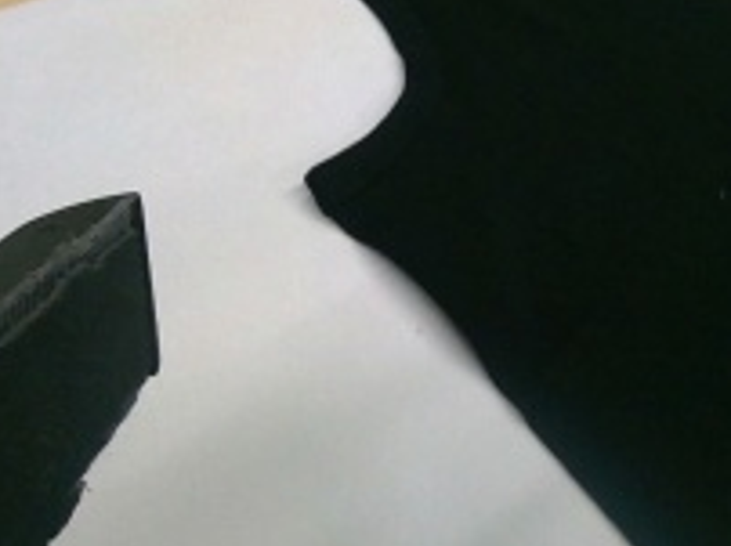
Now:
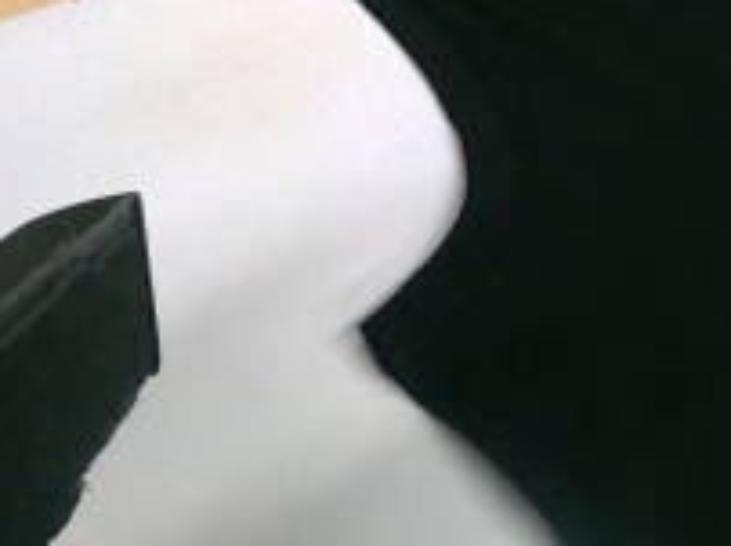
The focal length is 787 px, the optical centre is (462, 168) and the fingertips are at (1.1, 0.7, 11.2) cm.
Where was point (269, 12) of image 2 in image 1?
out of view
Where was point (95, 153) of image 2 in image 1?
[117, 77]
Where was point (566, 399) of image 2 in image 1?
[470, 229]
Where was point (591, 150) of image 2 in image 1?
[513, 67]
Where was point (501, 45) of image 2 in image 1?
out of view
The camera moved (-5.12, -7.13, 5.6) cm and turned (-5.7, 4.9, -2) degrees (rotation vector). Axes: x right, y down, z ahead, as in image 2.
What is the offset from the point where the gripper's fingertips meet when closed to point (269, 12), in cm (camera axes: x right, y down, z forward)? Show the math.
Same point in image 1: out of view, so can't triangulate
Depth ~ 30.7 cm
Right of the camera = (x - centre x) * depth / focal length = (269 - 462) * 30.7 / 787 = -7.5 cm
Down from the camera = (y - centre y) * depth / focal length = (12 - 168) * 30.7 / 787 = -6.1 cm
Offset = (right, down, depth) - fingertips = (-7.5, -6.1, 30.7) - (1.1, 0.7, 11.2) = (-8.6, -6.8, 19.5) cm
Between the fingers? no
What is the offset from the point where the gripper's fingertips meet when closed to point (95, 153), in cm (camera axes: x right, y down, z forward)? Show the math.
Same point in image 1: (117, 77)
Lens distortion: small
Without the rotation = (117, 77) rotated by (5.7, -4.9, 2) degrees = (31, -23)
Disparity in y = -23 - 153 = -176 px
Pixels from centre = -23 - 168 = -191 px
Depth = (focal length * move down - pixels from centre * move ahead) / disparity = (787 * (-7.13) - (-191) * 5.6) / (-176) = (-5611.31 - (-1069.6)) / (-176) = -4541.71 / (-176) = 25.8 cm
Right of the camera = (x - centre x) * depth / focal length = (95 - 462) * 25.8 / 787 = -12.0 cm
Down from the camera = (y - centre y) * depth / focal length = (153 - 168) * 25.8 / 787 = -0.5 cm
Offset = (right, down, depth) - fingertips = (-12.0, -0.5, 25.8) - (1.1, 0.7, 11.2) = (-13.1, -1.2, 14.6) cm
Between the fingers? no
